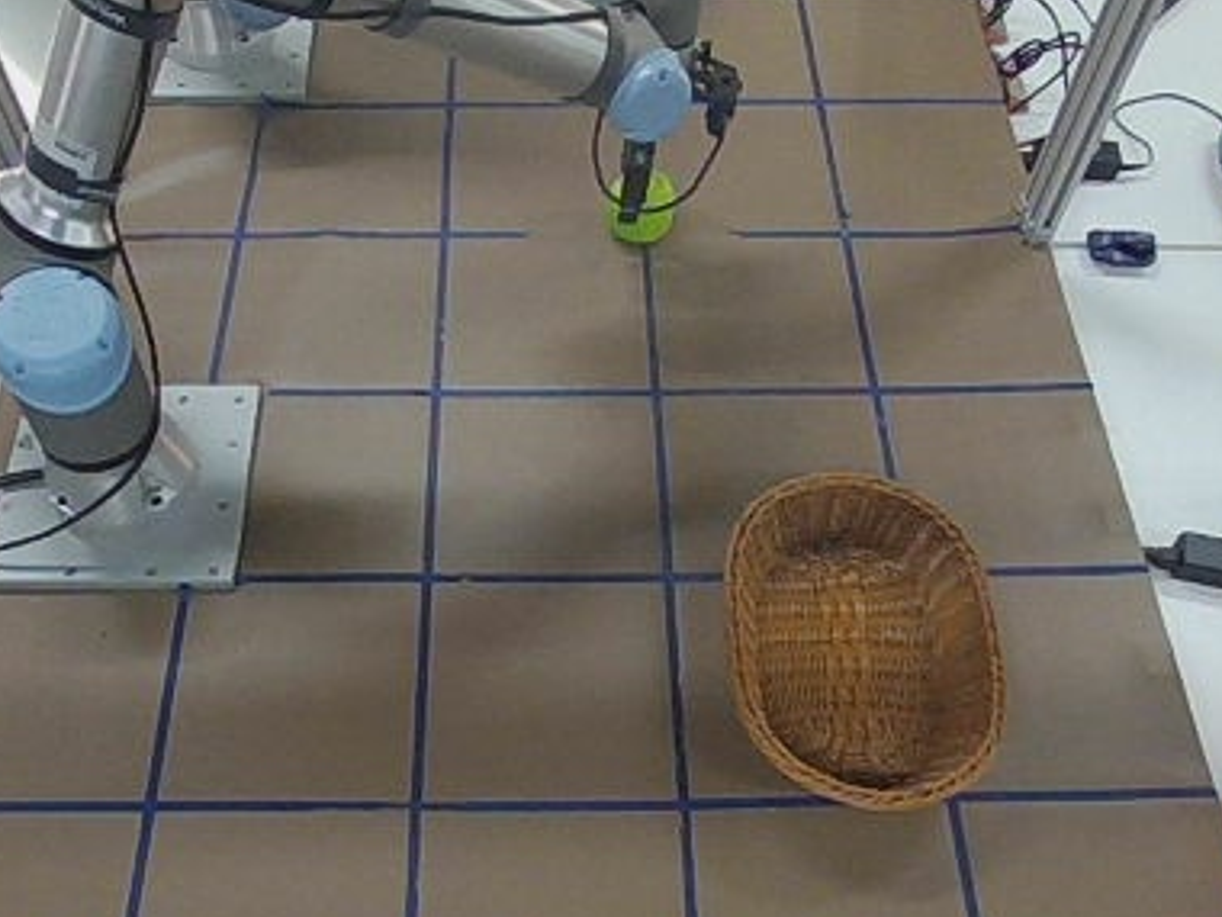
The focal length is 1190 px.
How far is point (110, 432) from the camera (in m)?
1.089
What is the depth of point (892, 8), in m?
1.644
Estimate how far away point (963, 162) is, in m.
1.479
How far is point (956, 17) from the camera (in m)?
1.629
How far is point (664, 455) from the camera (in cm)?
125.6
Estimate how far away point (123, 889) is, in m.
1.027
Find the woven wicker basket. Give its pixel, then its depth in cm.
(866, 632), 112.7 cm
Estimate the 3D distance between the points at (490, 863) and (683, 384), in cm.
58.1
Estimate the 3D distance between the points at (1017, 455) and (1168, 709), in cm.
30.9
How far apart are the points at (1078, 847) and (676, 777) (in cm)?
35.3
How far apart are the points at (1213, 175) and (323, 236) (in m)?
1.170
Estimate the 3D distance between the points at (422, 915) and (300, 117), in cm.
106.1
